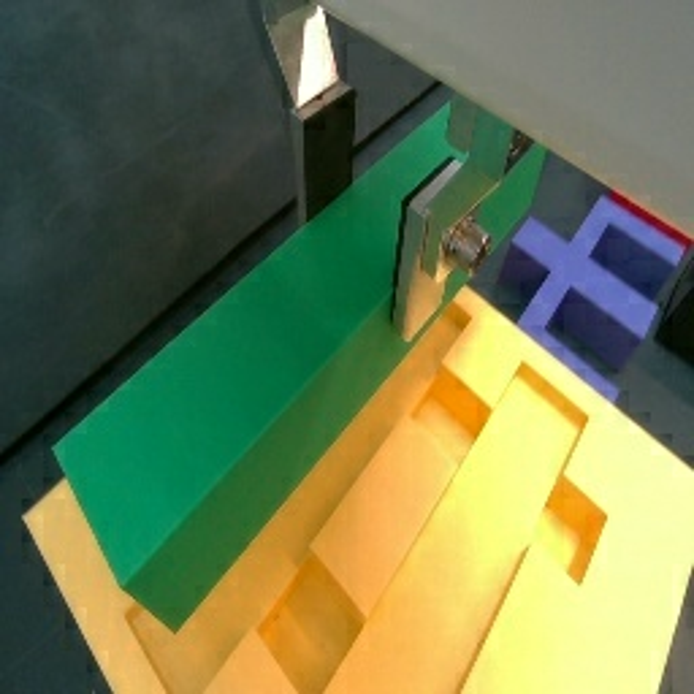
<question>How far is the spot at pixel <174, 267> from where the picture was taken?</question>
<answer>about 11.9 inches</answer>
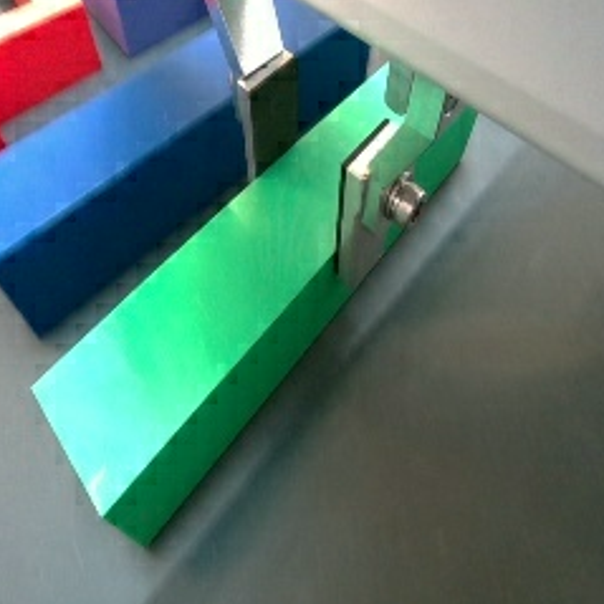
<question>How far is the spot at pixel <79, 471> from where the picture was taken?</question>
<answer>about 4.3 inches</answer>
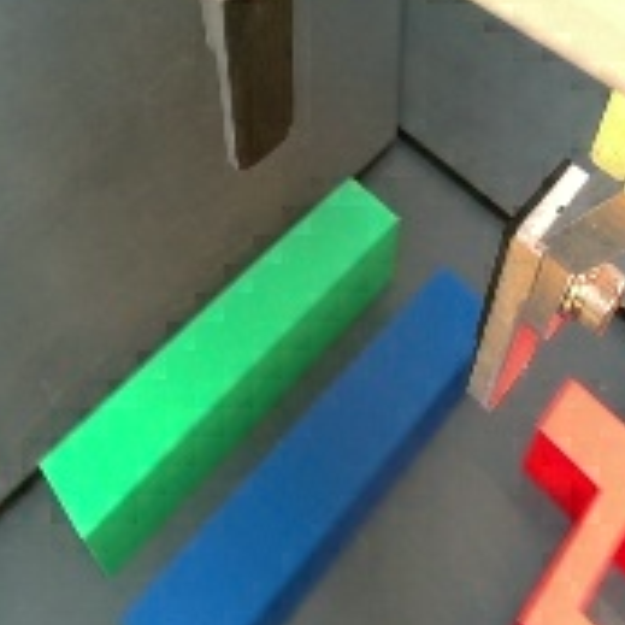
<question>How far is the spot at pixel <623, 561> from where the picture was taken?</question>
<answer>about 9.9 inches</answer>
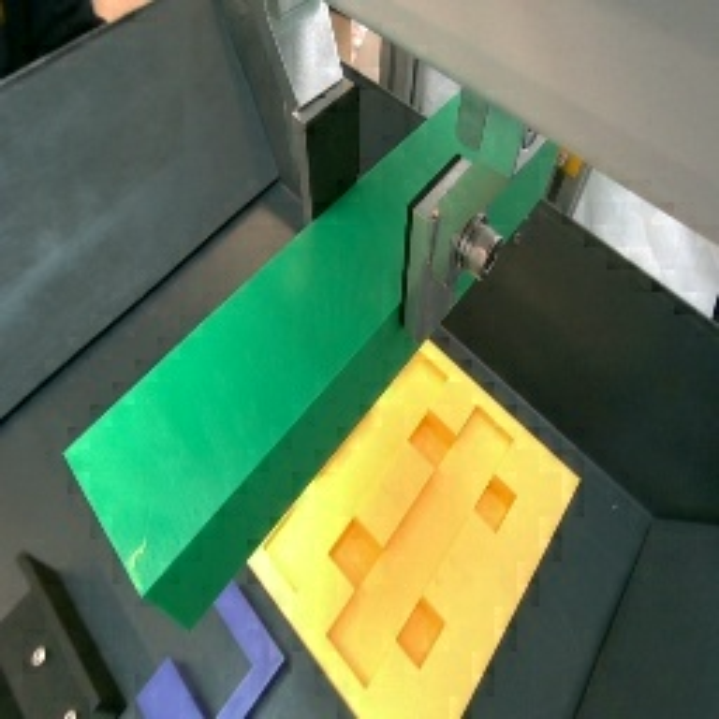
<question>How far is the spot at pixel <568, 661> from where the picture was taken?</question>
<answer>about 14.5 inches</answer>
